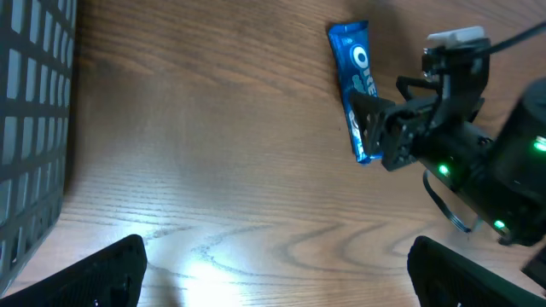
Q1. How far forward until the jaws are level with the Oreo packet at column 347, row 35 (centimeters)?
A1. 34.0 centimeters

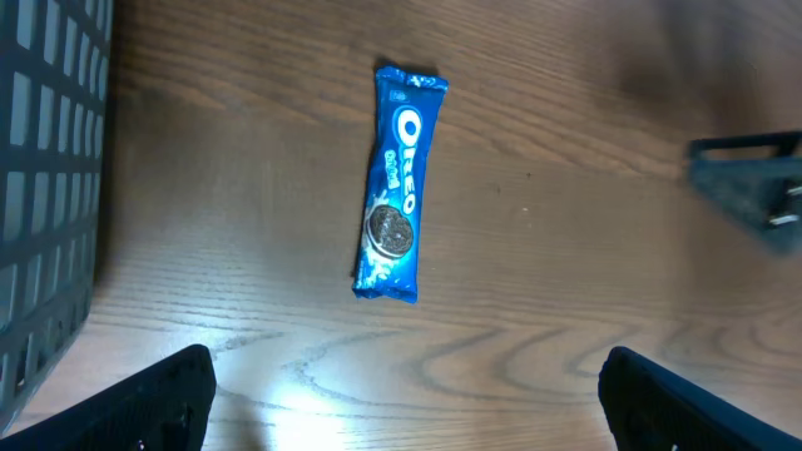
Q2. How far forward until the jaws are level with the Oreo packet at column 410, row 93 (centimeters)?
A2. 28.6 centimeters

